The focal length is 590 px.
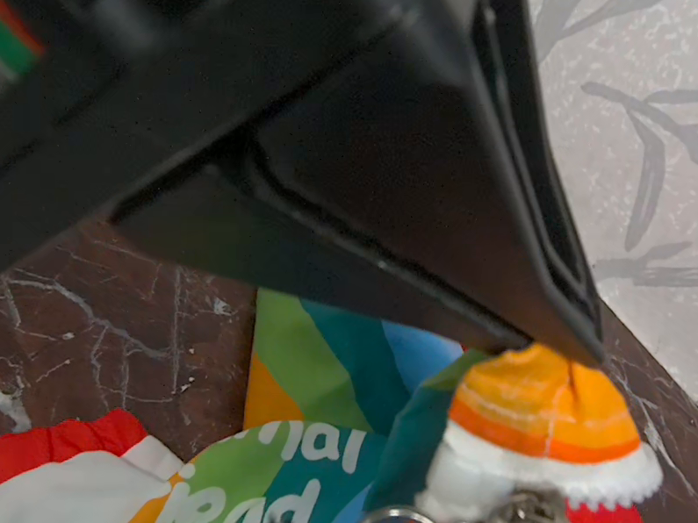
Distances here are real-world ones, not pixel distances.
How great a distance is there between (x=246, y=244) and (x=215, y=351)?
292mm

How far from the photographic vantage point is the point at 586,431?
103 mm

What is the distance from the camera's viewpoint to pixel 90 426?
11.17 inches

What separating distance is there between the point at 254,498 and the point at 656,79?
1.637 ft

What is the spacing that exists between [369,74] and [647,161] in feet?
1.982

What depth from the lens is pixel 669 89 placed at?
528 mm

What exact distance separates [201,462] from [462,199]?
0.807 feet

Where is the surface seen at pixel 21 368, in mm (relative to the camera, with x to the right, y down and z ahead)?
(-144, 43, 301)

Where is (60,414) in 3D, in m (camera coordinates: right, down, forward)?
(-0.126, 0.063, 0.297)

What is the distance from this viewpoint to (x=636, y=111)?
1.812 ft

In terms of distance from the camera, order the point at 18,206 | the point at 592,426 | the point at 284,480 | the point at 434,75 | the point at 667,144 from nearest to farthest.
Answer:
the point at 434,75 < the point at 18,206 < the point at 592,426 < the point at 284,480 < the point at 667,144

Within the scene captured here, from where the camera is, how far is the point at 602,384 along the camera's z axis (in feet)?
0.345

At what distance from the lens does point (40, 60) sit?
0.055 meters

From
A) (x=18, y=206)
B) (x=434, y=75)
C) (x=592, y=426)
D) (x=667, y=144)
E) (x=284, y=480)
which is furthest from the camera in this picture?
(x=667, y=144)

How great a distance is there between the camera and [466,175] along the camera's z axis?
0.188ft

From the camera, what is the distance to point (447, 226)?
0.065 m

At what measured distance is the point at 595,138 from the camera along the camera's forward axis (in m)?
0.585

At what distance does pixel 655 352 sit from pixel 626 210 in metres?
0.156

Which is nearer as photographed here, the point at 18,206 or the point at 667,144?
the point at 18,206

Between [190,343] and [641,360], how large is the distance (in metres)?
0.443

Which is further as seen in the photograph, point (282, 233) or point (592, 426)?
point (592, 426)

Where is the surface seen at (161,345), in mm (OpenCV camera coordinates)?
(-95, 40, 339)

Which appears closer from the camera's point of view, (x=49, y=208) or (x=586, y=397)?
(x=49, y=208)
